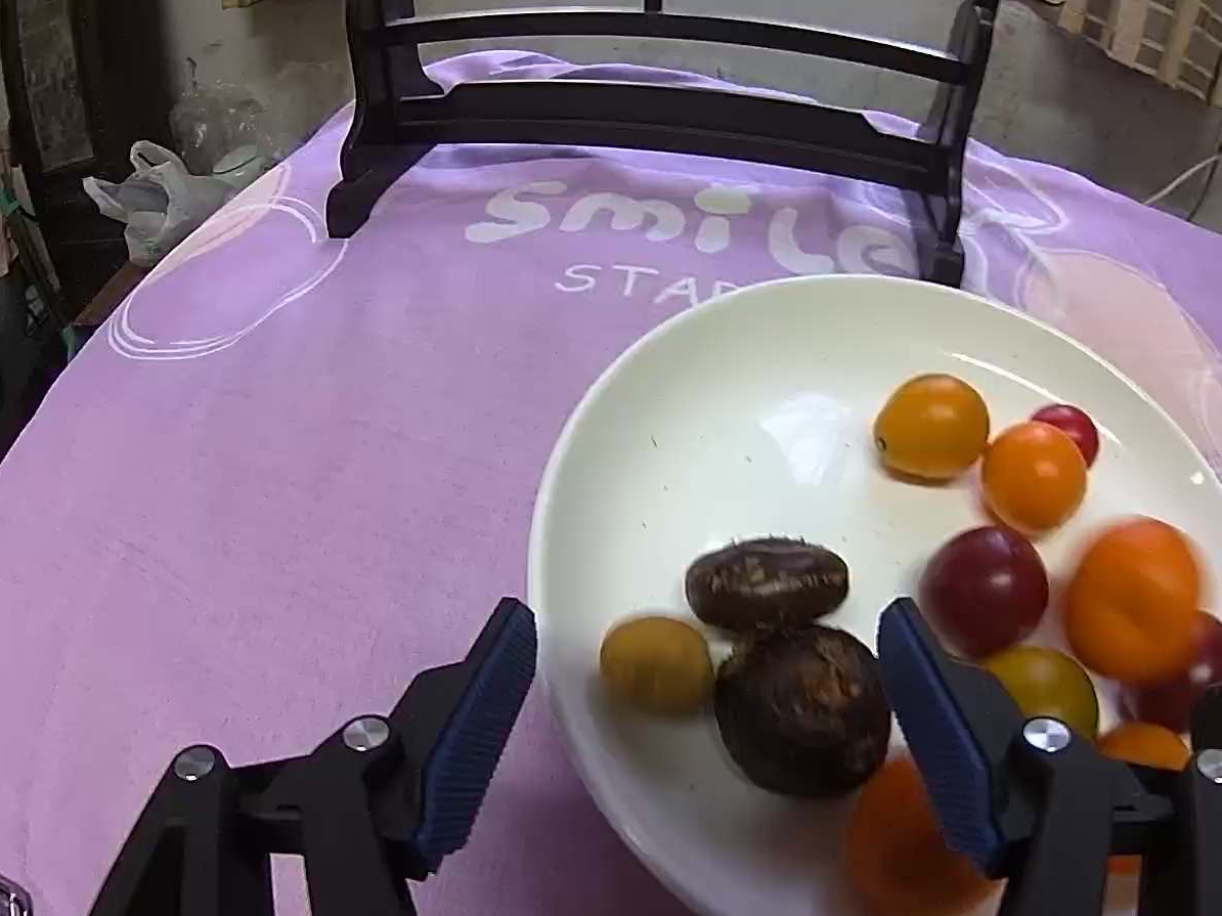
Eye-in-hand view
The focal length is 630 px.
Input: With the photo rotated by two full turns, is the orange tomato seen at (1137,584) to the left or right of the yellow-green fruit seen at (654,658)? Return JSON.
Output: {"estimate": "right"}
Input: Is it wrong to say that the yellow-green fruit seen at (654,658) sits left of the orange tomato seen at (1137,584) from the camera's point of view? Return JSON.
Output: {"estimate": "no"}
